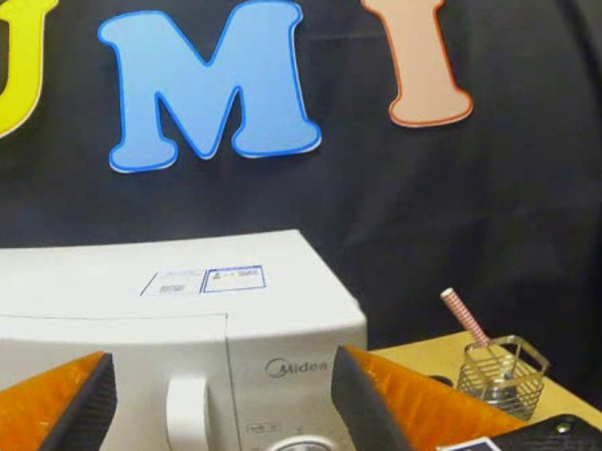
Input: Between the white microwave at <140, 392> and the black cloth wall at <535, 130>, which is further from where the shot was taken?
Output: black cloth wall
Input: Between the spot at pixel <493, 318> and the spot at pixel <487, 392>, which is further from where the shot was taken?
Output: spot at pixel <493, 318>
Input: Between the spot at pixel <302, 250> and the spot at pixel <598, 240>, which is further from where the shot was taken?
Output: spot at pixel <598, 240>
Input: What depth does the camera see the spot at pixel <195, 94> at in metres? Number only.
Output: 0.618
Input: Not the pixel distance, the real one: how far is the spot at pixel <260, 208> from the black cloth wall at <535, 130> in metres? Number only.
Output: 0.485
Input: distance from camera to the spot at pixel <260, 208> in metres? Number only.
Output: 0.654
Input: If I'm looking through this camera, how far away is the spot at pixel <240, 215> in metres? Number only.
Output: 0.652
